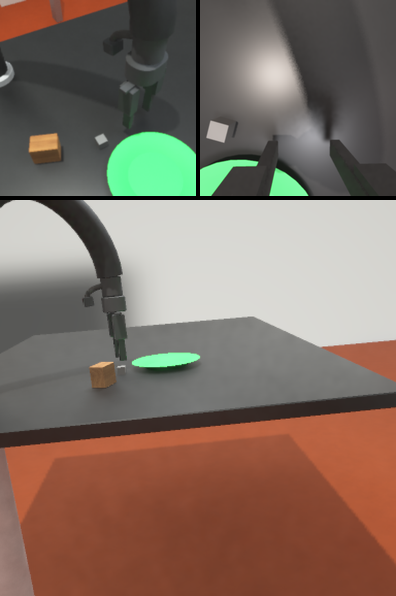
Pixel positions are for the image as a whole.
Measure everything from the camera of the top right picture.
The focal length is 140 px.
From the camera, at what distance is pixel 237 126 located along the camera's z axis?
0.17 meters

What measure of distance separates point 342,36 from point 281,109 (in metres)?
0.11

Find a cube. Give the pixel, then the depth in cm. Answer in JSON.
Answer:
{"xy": [221, 129], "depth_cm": 15.0}

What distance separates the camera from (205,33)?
0.524 feet

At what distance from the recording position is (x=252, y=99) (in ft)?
0.55

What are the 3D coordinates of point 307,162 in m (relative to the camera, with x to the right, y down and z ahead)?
(0.012, 0.081, 0.176)

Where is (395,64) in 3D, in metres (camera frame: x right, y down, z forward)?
(0.114, -0.039, 0.166)

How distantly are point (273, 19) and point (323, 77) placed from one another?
8.6 cm

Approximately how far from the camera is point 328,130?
0.17 metres

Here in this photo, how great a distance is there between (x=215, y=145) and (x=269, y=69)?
4.46 inches

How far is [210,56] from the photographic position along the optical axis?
16.2cm

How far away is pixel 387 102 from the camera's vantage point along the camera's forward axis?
0.558 feet

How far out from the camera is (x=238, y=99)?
16.7 centimetres

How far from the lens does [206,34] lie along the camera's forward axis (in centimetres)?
16.0

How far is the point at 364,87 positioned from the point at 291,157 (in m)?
0.12
